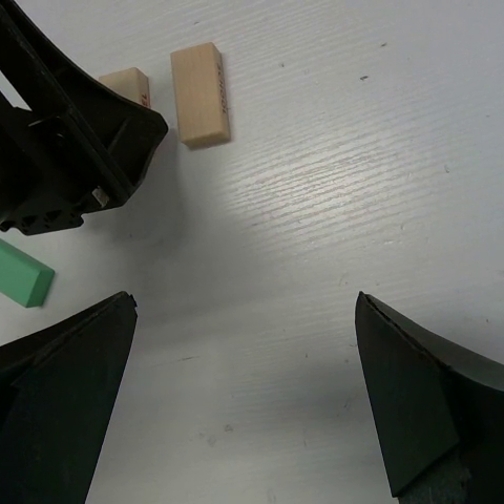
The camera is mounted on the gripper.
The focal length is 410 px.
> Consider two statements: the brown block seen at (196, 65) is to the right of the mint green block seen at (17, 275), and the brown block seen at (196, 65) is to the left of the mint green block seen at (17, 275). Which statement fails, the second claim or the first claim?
the second claim
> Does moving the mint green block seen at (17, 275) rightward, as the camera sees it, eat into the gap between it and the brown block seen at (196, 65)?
yes
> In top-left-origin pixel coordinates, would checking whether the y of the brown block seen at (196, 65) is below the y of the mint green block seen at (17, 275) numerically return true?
yes
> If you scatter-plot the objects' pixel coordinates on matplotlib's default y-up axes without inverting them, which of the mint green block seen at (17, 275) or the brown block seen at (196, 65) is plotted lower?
the brown block
